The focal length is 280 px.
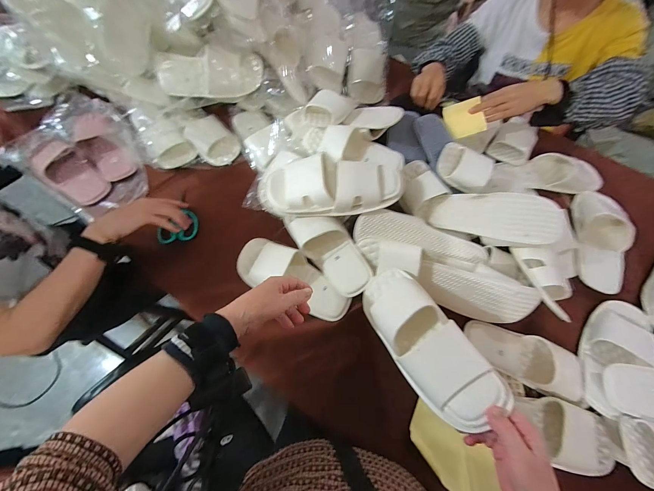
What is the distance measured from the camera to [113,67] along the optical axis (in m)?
0.688

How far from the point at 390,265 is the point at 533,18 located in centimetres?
89.1

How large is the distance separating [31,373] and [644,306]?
2.009 m

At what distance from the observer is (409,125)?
66.9 cm

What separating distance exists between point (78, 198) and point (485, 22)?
1.218 meters

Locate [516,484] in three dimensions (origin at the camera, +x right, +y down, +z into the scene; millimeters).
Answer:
(222, 279, 323)

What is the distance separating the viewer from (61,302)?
481mm

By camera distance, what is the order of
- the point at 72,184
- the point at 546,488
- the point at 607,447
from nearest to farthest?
the point at 546,488 < the point at 607,447 < the point at 72,184

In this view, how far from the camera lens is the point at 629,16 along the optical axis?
26.90 inches

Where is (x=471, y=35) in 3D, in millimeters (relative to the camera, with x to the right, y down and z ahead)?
(446, -649, 853)

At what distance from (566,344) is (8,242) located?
1.105 metres

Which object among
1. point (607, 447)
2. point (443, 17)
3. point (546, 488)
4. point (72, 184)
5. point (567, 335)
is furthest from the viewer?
point (443, 17)

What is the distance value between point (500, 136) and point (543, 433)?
2.218ft

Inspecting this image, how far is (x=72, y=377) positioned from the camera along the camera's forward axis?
1.234 m

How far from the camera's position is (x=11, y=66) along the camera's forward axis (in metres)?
0.722

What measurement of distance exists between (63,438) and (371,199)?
510 millimetres

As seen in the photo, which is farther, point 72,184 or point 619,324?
point 72,184

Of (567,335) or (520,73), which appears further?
(520,73)

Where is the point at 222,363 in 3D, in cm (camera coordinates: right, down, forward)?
(-12.8, 14.5, 33.8)

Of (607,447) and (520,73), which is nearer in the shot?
(607,447)

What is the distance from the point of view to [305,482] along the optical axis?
0.327 m

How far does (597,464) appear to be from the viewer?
1.459 ft

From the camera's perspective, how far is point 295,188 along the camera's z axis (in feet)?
1.816
